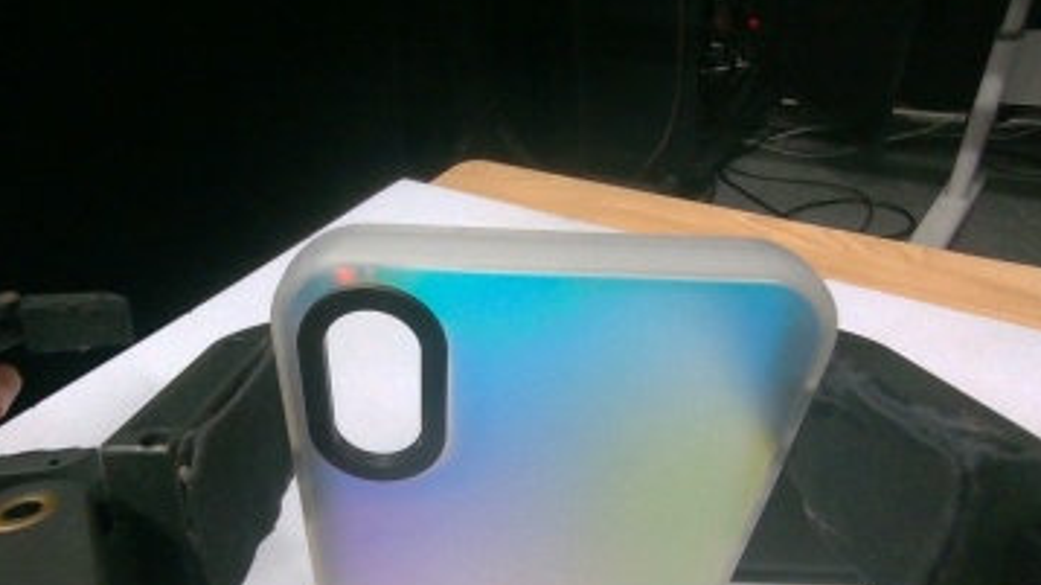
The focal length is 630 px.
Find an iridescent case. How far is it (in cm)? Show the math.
Location: (527, 539)
Endpoints: (295, 451), (783, 451)
Span in the image = 783 − 295 = 488 px
True span ≈ 6.2 cm
Depth = focal length × true span / span in the image = 630 × 6.2 / 488 = 8.0 cm
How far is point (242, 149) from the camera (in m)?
1.124
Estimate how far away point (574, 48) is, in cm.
141.8
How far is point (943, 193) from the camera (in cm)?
148.5
